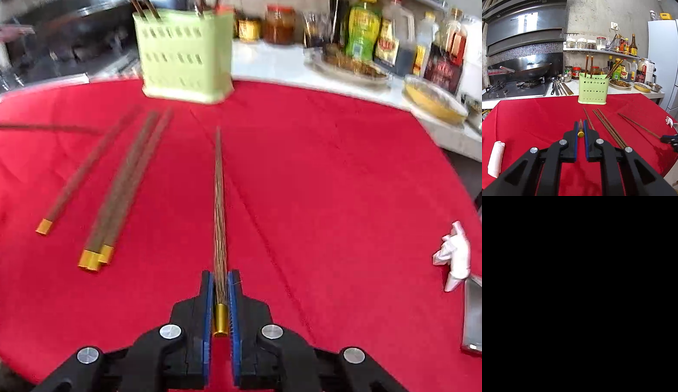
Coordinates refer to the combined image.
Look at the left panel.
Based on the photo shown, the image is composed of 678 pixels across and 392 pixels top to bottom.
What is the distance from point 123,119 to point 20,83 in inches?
21.93

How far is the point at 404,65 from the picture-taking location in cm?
63.4

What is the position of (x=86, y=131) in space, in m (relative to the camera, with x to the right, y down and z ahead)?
(-0.215, -0.094, 0.321)

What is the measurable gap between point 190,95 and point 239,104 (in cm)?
7.7

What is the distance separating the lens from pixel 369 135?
0.34 metres

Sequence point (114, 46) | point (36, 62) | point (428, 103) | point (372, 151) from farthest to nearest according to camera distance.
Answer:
point (36, 62), point (114, 46), point (428, 103), point (372, 151)

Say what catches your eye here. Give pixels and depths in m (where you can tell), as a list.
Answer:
- crumpled tissue (455, 255)
- green utensil holder (185, 57): 0.341 m

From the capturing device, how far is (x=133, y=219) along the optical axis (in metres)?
0.22

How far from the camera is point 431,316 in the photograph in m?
0.16

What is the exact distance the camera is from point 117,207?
0.723 ft

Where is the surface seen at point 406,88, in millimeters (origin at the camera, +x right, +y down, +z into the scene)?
(396, -261, 507)

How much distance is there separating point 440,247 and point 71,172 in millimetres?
407

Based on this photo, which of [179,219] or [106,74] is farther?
[106,74]

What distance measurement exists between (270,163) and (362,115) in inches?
8.87

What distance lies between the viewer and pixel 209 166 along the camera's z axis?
273 millimetres

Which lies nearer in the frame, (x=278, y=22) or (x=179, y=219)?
(x=179, y=219)

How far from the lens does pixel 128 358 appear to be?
0.184 feet

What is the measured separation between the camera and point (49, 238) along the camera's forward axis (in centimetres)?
19.4
